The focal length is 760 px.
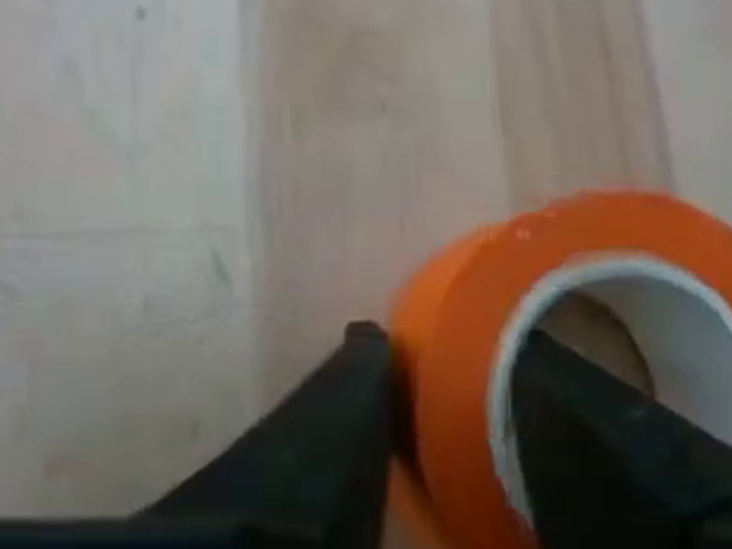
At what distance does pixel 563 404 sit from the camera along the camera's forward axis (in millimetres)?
83

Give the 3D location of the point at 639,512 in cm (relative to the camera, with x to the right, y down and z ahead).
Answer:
(2.4, 2.0, 6.6)

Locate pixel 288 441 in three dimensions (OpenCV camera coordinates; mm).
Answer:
(-7, 16, 73)

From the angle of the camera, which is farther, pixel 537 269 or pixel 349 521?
pixel 537 269

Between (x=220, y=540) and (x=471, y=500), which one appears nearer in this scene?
(x=220, y=540)

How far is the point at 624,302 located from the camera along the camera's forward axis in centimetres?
11.2

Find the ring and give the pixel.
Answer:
(577, 232)

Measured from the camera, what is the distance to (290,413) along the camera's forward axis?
79mm

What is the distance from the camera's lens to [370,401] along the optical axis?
0.273 feet

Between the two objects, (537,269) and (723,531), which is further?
(537,269)

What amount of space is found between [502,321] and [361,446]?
0.029 metres

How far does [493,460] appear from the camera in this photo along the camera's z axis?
0.091 metres

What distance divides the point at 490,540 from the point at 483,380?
0.018m

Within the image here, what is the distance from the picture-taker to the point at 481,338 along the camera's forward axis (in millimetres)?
94

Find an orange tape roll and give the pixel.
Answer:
(636, 364)

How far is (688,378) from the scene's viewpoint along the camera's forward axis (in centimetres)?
11.5

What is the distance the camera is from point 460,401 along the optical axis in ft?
0.302
